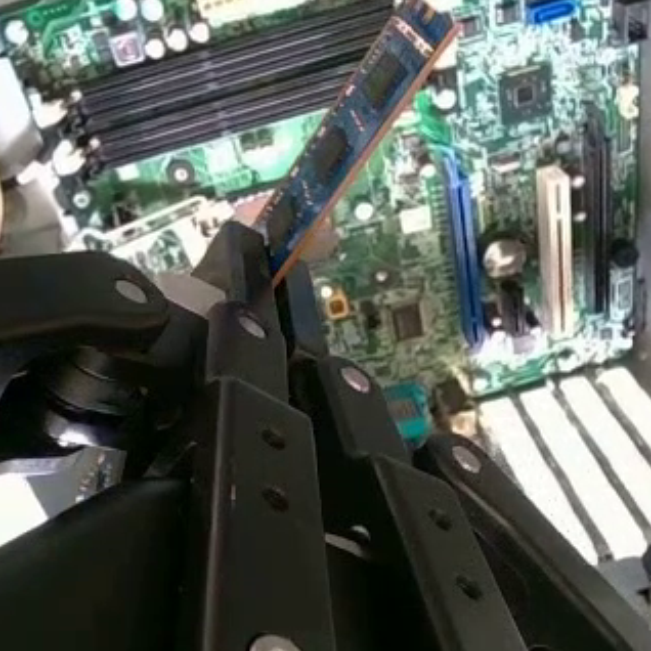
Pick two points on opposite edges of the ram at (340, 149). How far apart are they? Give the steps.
Real size ≈ 5.2 cm
Opposite edges: (268, 259), (434, 10)
Size in the image = √((434 − 268)² + (259 − 10)²) = 299 px
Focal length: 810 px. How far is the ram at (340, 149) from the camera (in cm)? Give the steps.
Depth = focal length × real size ÷ size in the image = 810 × 5.2 ÷ 299 = 14.1 cm
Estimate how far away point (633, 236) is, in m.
0.38
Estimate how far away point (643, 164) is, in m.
0.35
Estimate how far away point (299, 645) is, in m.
0.07
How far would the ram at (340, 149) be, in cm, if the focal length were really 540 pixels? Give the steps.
Depth = focal length × real size ÷ size in the image = 540 × 5.2 ÷ 299 = 9.4 cm
